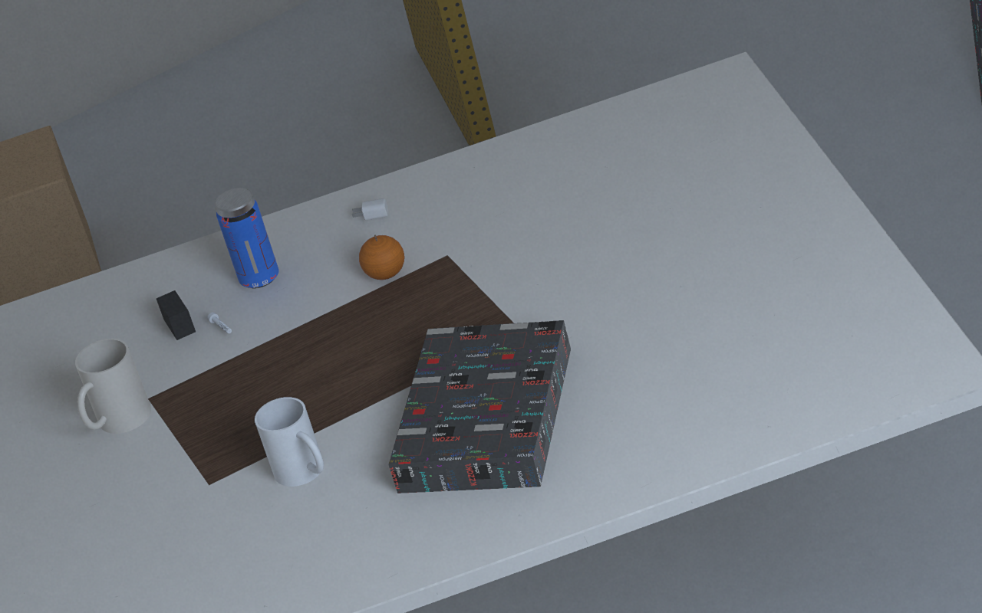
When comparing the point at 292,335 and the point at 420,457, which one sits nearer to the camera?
the point at 420,457

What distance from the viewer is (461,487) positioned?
3.333 m

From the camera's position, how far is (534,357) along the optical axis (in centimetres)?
344.1

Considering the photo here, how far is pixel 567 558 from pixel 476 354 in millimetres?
1081

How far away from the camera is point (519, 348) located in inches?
136.40

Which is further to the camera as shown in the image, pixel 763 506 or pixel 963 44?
pixel 963 44

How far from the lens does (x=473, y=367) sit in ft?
11.326

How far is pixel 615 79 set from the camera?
5.684 metres

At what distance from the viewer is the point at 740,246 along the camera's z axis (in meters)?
3.631

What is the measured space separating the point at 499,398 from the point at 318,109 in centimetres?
256.2

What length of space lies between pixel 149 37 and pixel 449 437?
2.953 meters

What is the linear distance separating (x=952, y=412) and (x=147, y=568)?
1071mm

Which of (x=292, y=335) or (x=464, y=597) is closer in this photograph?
(x=292, y=335)

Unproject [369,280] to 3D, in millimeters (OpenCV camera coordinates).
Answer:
(-180, -39, 3759)

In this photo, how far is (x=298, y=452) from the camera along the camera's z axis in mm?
3386

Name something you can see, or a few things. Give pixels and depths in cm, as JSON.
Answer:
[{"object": "mug", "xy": [111, 387], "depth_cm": 354.3}, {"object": "box", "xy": [481, 408], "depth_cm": 337.9}]

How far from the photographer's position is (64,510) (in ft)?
11.420

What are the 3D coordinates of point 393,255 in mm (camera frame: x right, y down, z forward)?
(-143, -75, 3715)
